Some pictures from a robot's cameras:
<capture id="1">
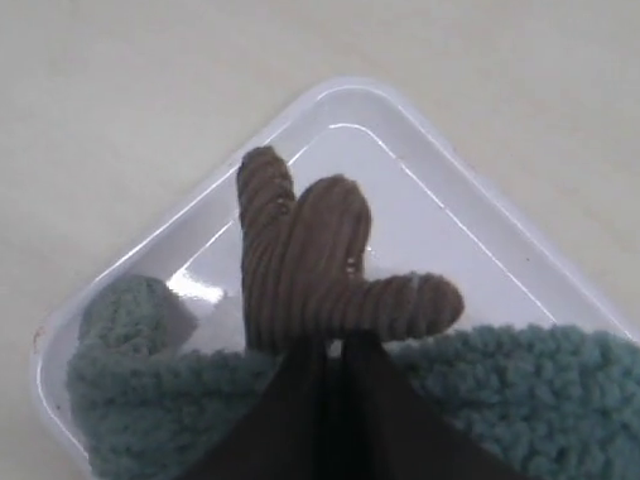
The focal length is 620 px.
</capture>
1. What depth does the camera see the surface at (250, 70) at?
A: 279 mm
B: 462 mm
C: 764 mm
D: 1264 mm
A: 279 mm
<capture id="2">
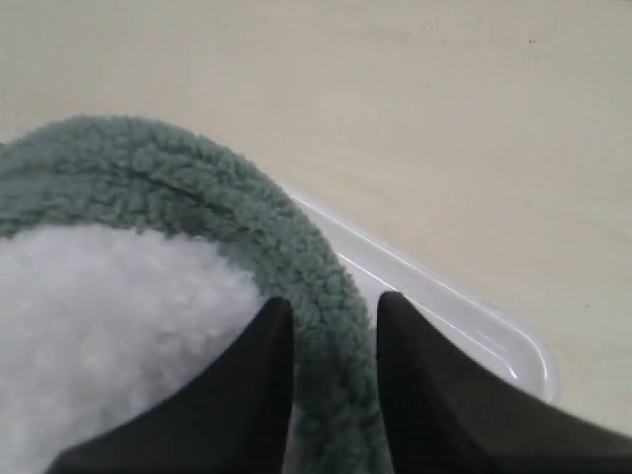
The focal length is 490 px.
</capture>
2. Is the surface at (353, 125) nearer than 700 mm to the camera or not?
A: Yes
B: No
A: Yes
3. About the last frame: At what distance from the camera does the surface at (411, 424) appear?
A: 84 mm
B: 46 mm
A: 84 mm
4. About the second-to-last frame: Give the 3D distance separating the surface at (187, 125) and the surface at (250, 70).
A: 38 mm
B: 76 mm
A: 38 mm
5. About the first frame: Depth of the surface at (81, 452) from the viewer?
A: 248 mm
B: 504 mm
A: 248 mm
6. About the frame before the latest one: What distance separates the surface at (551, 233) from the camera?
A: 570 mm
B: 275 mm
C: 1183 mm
B: 275 mm
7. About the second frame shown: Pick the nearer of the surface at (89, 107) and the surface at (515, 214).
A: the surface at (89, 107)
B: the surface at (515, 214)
B: the surface at (515, 214)
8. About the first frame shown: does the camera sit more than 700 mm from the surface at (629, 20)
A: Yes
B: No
B: No
